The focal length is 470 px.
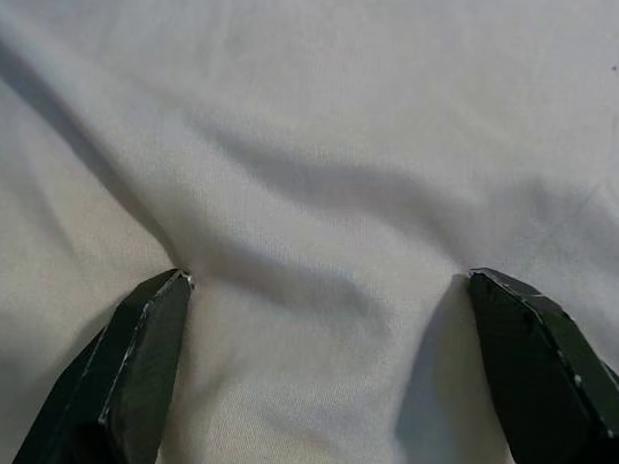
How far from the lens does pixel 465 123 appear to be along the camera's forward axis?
122 mm

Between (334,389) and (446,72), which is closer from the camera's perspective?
(334,389)

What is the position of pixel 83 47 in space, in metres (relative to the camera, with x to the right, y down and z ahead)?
(-0.057, -0.046, 0.117)

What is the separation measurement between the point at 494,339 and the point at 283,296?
43 millimetres

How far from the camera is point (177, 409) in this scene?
9.4cm

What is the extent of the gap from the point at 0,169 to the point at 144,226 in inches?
1.32

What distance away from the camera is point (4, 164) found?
0.338ft

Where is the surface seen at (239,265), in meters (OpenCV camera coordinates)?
(-0.015, 0.007, 0.103)

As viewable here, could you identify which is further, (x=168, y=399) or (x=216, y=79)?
(x=216, y=79)

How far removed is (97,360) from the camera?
0.073m

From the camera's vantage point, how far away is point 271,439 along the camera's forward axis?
0.293ft

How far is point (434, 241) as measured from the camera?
0.113 m

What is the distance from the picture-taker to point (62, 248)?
0.330ft

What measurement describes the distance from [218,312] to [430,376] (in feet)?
0.157

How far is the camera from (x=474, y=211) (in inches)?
4.44

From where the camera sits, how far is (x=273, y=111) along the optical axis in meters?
0.115

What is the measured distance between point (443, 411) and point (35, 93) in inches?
4.62

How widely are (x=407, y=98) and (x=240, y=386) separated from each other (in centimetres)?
8.3

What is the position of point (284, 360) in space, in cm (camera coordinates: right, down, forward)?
(-0.5, 2.6, 9.7)
